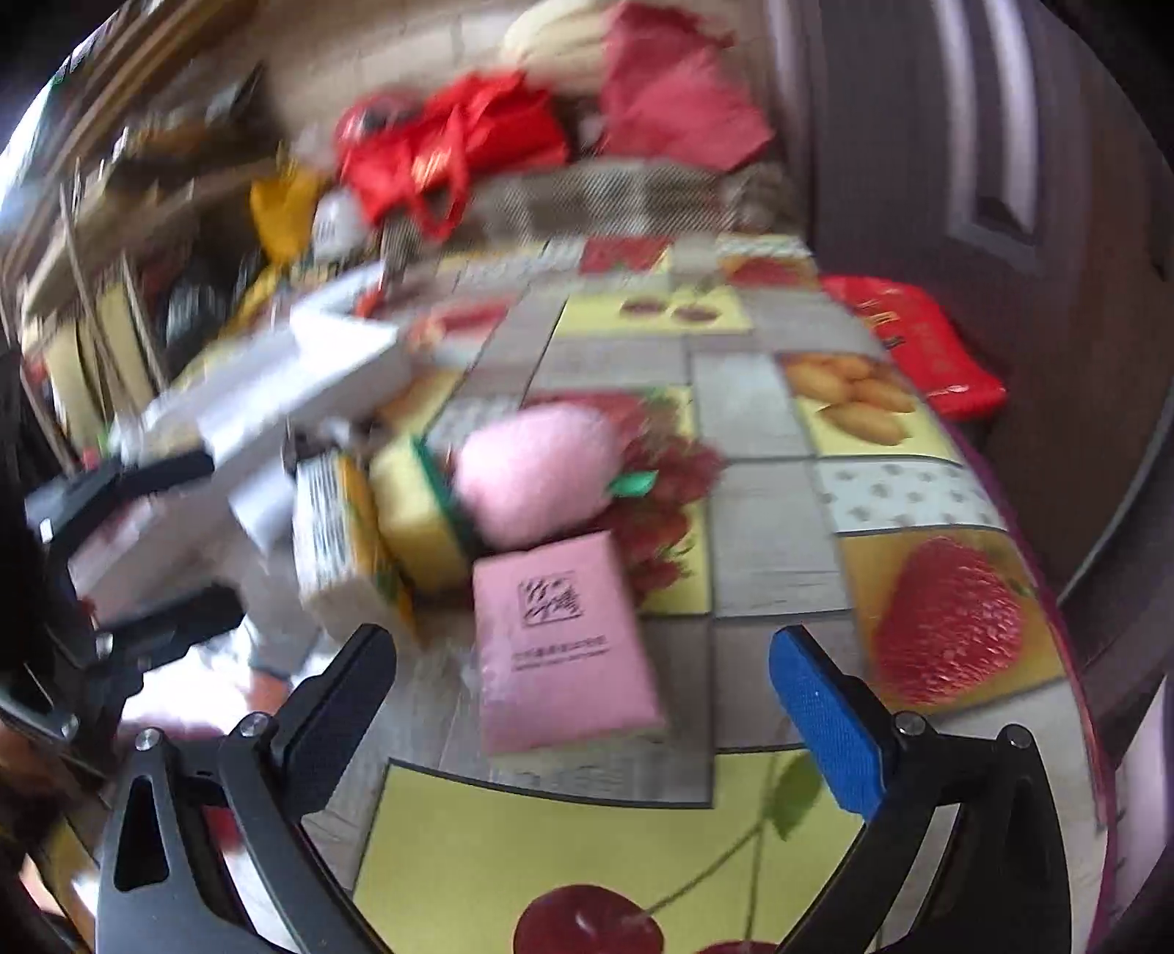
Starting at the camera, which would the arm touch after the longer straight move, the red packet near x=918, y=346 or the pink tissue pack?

The red packet.

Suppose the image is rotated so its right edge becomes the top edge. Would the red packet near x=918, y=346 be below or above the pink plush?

Above.

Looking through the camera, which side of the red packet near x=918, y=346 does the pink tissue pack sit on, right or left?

Left.

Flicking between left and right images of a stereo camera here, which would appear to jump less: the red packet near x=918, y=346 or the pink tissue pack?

The red packet.

